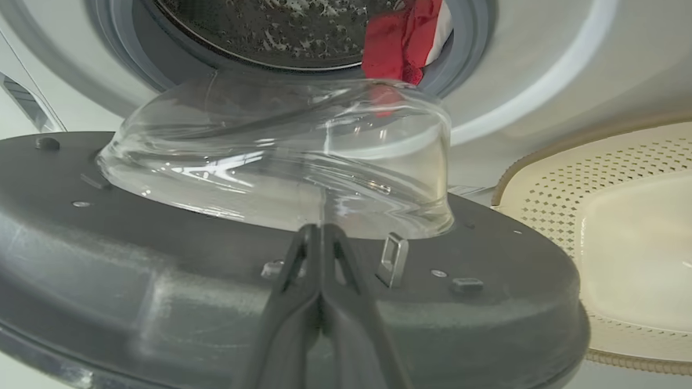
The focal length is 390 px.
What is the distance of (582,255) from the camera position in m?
0.483

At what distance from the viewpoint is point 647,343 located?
17.13 inches

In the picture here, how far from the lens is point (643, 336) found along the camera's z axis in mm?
441

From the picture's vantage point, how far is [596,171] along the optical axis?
36.1 centimetres
